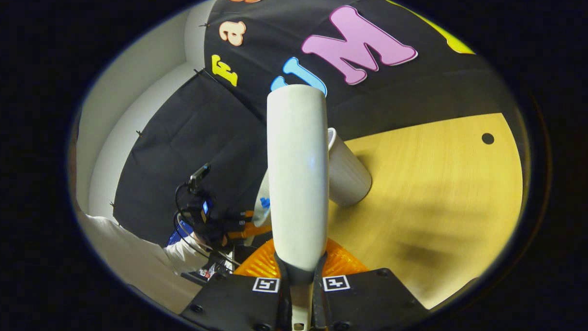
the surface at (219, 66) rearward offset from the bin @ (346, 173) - 0.47 meters
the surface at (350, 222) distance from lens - 0.47 meters
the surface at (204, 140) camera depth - 1.22 meters
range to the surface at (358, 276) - 0.07 meters
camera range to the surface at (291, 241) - 0.09 meters
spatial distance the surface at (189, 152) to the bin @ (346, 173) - 1.36 meters
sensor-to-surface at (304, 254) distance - 0.09 meters
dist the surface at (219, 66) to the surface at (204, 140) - 0.77 meters
